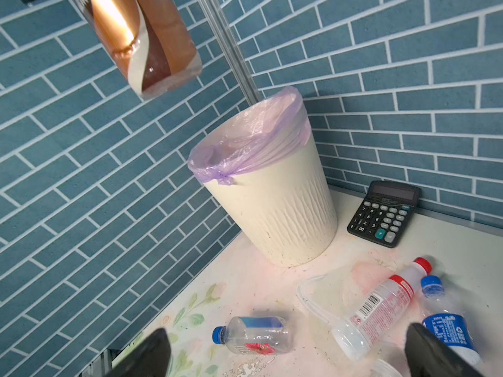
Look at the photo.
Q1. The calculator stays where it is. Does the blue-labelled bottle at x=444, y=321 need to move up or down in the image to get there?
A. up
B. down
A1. A. up

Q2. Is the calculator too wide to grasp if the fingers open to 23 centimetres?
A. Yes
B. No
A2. B. No

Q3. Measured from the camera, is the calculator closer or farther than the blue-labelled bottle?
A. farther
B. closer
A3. A. farther

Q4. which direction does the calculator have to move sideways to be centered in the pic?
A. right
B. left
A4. B. left

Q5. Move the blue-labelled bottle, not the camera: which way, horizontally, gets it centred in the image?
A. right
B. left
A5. B. left

